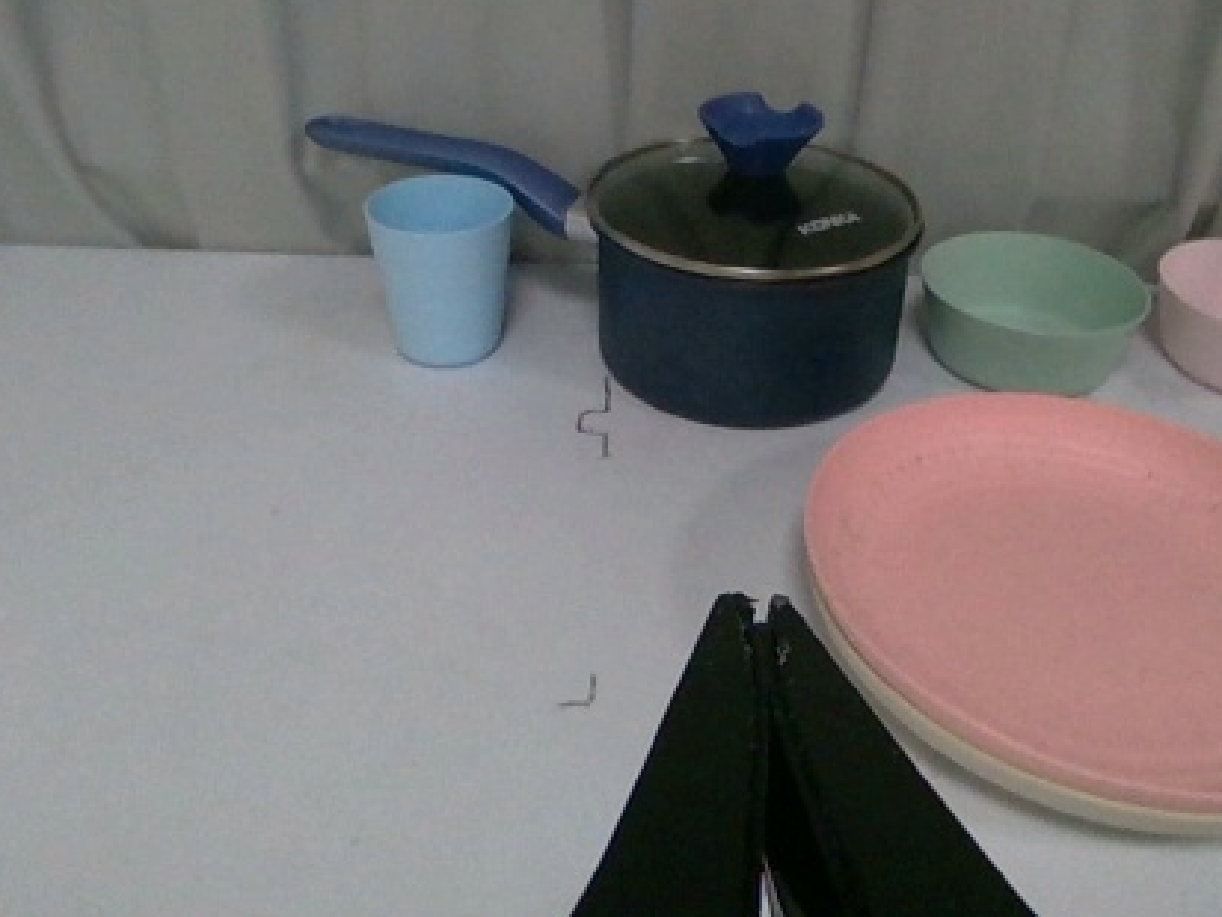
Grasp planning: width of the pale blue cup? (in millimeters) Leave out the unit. 62
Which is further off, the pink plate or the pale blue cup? pale blue cup
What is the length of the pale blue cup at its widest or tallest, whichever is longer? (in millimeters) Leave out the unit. 102
